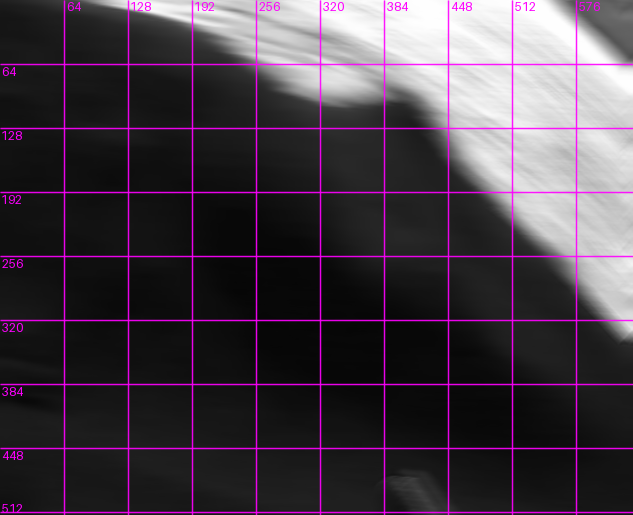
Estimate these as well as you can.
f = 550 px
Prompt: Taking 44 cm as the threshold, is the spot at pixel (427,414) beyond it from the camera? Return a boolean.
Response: False

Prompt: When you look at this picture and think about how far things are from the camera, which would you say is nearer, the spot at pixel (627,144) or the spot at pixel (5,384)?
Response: spot at pixel (5,384)

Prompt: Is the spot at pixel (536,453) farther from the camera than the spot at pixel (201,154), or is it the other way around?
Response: spot at pixel (536,453)

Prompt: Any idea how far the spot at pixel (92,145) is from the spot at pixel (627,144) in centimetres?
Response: 61.3

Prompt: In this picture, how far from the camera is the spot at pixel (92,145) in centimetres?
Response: 16.0

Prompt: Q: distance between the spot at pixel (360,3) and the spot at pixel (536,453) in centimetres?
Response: 32.4

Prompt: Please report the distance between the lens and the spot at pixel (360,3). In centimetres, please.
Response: 38.2

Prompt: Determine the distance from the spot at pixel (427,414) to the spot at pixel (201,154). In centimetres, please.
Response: 12.2

